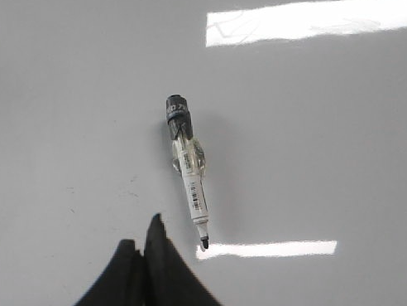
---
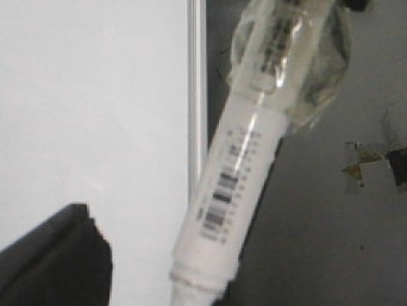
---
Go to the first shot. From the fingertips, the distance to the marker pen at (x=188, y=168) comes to twenty-four centimetres.
